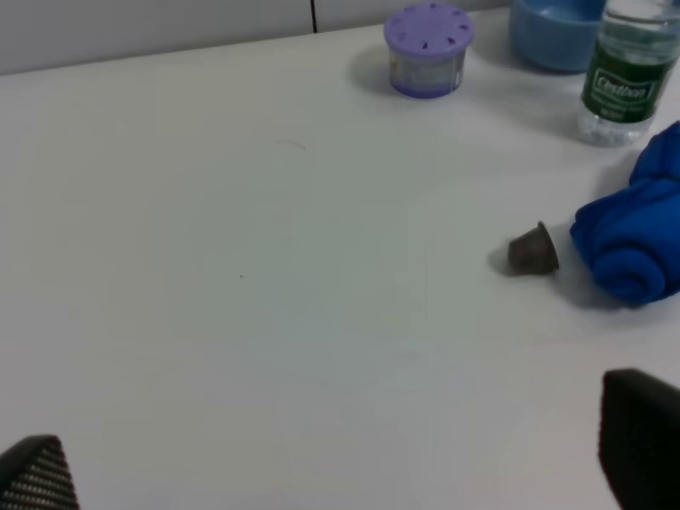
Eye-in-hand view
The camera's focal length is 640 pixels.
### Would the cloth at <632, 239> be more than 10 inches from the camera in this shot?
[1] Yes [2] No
1

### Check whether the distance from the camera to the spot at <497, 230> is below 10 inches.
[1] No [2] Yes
1

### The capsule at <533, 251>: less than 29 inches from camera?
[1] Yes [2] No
1

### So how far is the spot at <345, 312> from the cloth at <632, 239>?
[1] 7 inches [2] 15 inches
1

